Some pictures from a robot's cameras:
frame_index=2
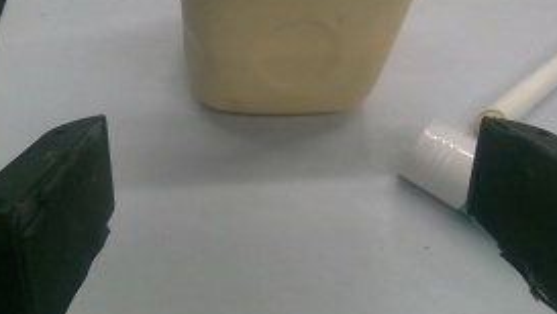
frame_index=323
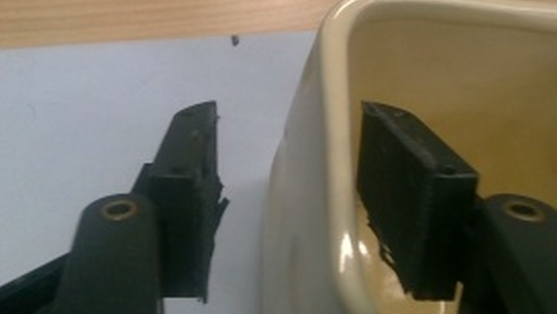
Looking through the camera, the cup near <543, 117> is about thirteen centimetres away.
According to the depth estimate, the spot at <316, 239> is nine centimetres from the camera.
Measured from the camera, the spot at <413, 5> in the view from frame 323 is eleven centimetres away.
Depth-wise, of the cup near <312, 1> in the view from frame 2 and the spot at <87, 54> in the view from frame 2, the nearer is the cup near <312, 1> in the view from frame 2.
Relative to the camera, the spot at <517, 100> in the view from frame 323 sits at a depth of thirteen centimetres.
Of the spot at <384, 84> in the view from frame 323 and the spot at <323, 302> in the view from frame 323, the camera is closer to the spot at <323, 302> in the view from frame 323.
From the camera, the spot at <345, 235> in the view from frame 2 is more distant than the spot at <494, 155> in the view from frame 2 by seven centimetres.
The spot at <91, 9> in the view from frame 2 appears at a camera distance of twenty-three centimetres.
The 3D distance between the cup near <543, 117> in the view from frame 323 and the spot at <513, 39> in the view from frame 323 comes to three centimetres.
